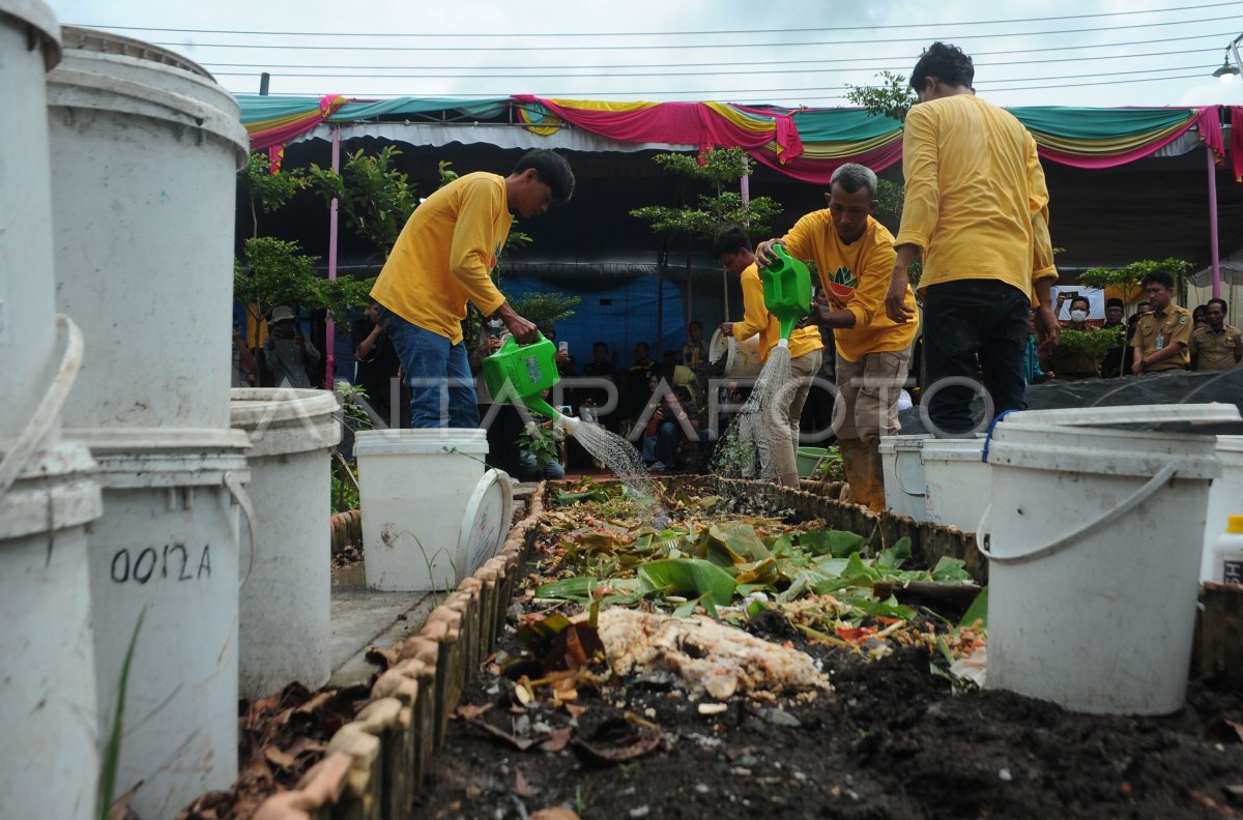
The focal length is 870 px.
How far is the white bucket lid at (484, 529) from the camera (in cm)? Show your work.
Opposite edges: (495, 468), (471, 575)
Actual span ≈ 38.5 cm
Apparent span = √((495 - 471)² + (575 - 468)²) = 110 px
Distance = focal length × actual span / apparent span = 870 × 38.5 / 110 = 304.5 cm
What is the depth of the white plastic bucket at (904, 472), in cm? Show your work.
Opposite edges: (911, 434), (904, 516)
Actual span ≈ 37.8 cm
Apparent span = √((911 - 904)² + (516 - 434)²) = 82 px
Distance = focal length × actual span / apparent span = 870 × 37.8 / 82 = 401.0 cm
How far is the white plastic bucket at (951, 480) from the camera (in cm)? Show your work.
Opposite edges: (963, 439), (963, 532)
Actual span ≈ 36.4 cm
Apparent span = 532 - 439 = 93 px
Distance = focal length × actual span / apparent span = 870 × 36.4 / 93 = 340.5 cm
